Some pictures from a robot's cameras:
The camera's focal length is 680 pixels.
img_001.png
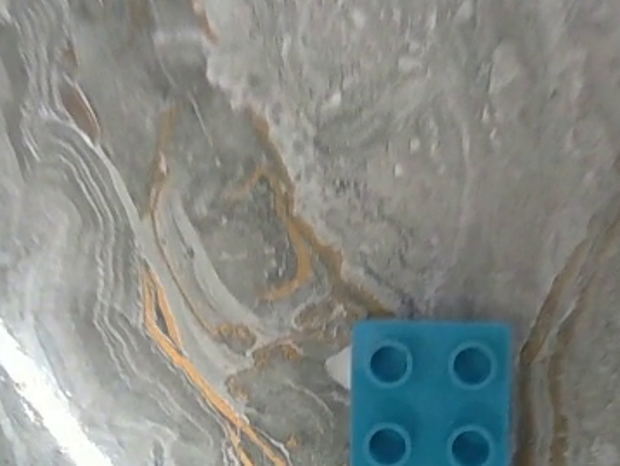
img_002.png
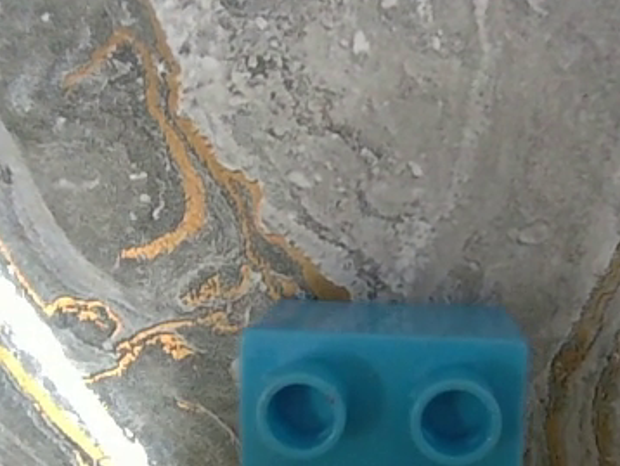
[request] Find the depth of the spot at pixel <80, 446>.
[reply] Close to 10.0 cm.
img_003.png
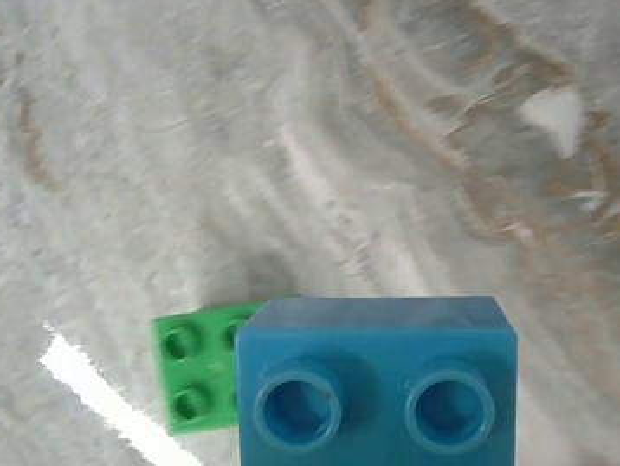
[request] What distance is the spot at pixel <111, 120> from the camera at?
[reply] Looks like 22.9 cm.
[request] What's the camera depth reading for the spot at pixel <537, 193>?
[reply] The camera is 20.4 cm from the spot at pixel <537, 193>.
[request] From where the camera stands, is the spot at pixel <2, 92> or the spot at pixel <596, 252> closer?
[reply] That's the spot at pixel <596, 252>.
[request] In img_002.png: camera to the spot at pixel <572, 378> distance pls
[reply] Estimated at 8.8 cm.
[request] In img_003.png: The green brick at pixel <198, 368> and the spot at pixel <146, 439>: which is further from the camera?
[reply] The spot at pixel <146, 439> is more distant.
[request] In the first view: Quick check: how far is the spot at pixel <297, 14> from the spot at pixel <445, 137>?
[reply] Approximately 4.5 cm.
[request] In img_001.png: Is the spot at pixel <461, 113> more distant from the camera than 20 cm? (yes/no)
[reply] No
